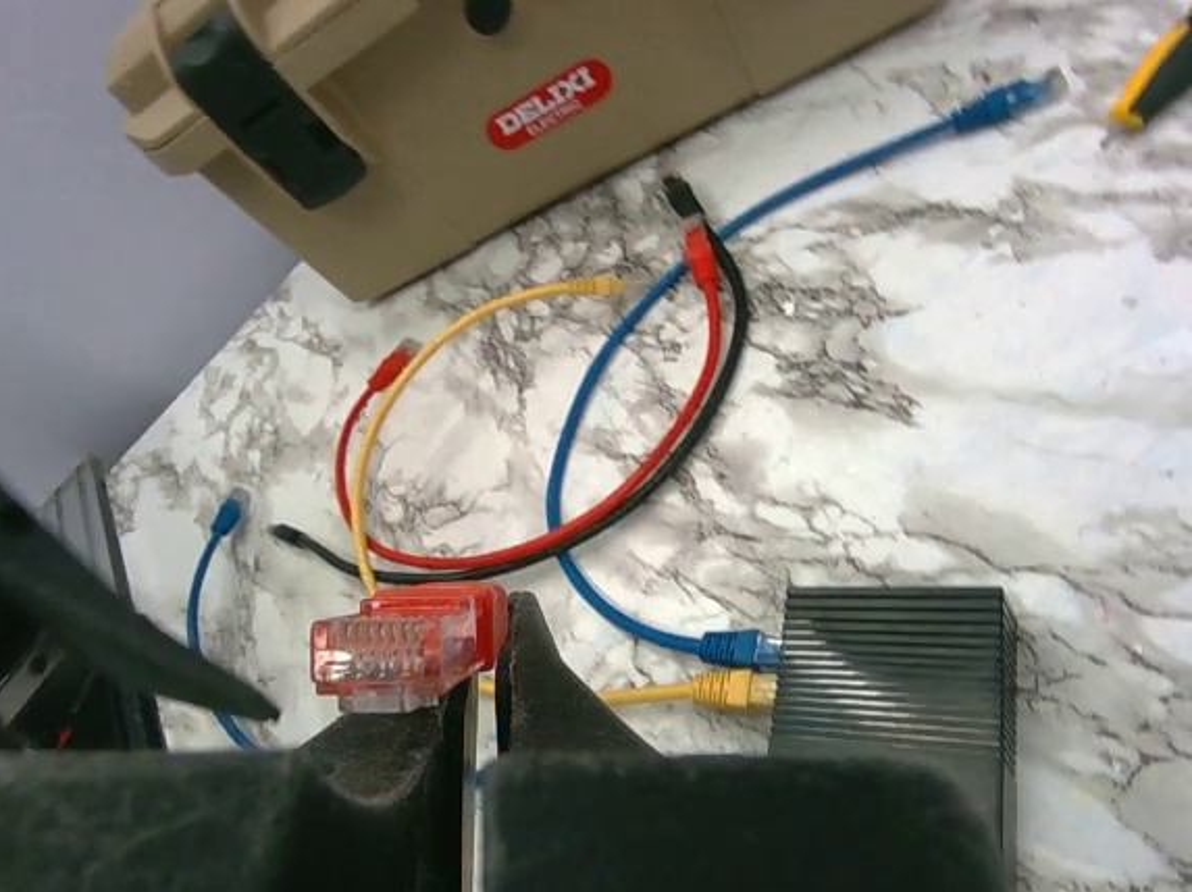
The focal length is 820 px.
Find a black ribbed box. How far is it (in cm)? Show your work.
Position in the image: (893, 674)
Edge pixels: (773, 725), (1014, 729)
Apparent size = √((1014 − 773)² + (729 − 725)²) = 241 px
Real size ≈ 6.7 cm
Depth = focal length × real size ÷ apparent size = 820 × 6.7 ÷ 241 = 22.8 cm
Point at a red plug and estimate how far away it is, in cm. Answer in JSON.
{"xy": [412, 643], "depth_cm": 9.5}
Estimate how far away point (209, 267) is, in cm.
72.1
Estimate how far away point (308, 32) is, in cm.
40.1
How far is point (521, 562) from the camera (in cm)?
37.1
